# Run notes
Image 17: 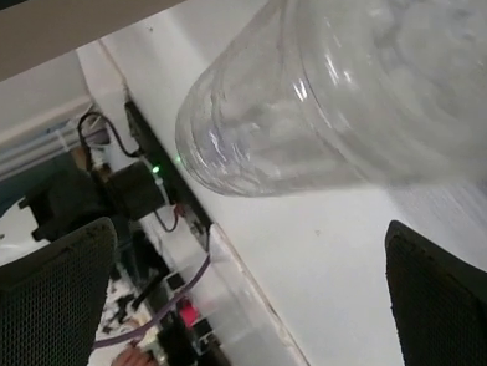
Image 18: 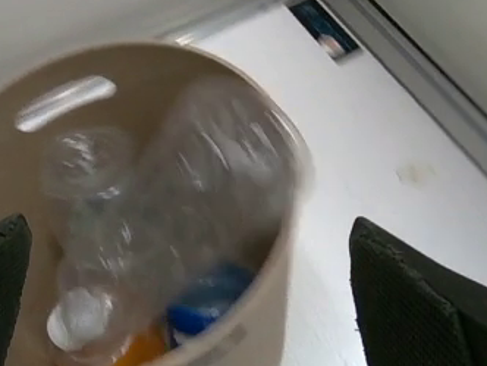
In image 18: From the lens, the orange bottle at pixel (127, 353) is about 32 cm away.
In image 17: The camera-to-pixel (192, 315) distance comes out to 103 cm.
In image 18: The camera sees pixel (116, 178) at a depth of 34 cm.
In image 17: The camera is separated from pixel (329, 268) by 30 cm.
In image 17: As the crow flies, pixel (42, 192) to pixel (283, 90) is 47 cm.
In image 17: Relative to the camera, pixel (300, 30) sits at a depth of 11 cm.
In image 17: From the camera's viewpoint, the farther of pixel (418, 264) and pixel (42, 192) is pixel (42, 192).
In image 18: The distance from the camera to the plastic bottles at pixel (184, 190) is 34 cm.
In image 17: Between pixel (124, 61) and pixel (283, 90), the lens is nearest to pixel (283, 90).
